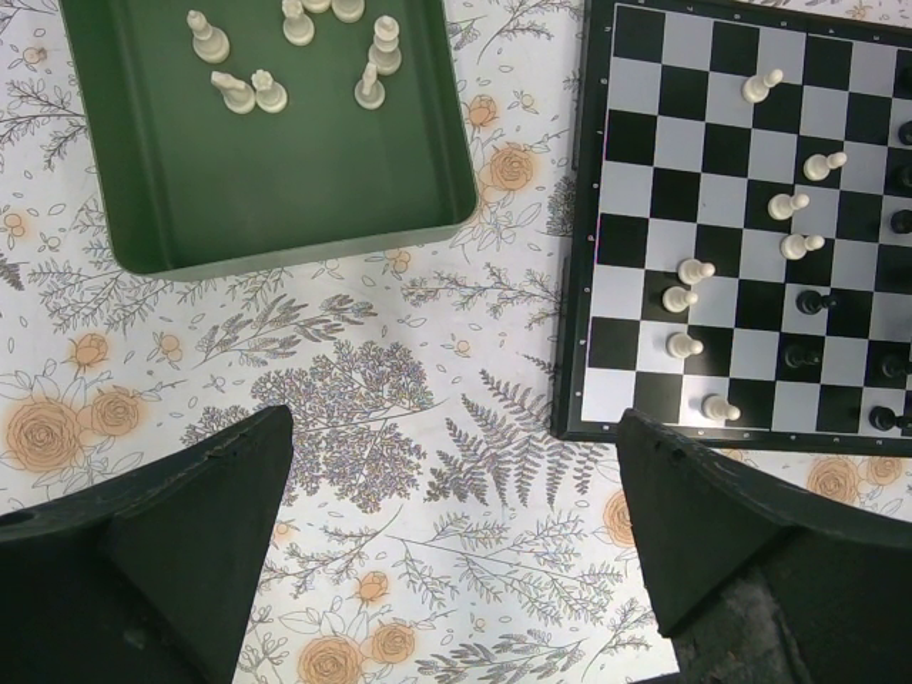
To spot the chessboard at x=681, y=163 near the beginning of an edge-to-edge sweep of the photo, should the sweep begin at the right or left edge?
(A) left
(B) right

(B)

Does dragging the green tray at x=214, y=191 leftward take it away from the middle of the image?
(A) yes
(B) no

(A)

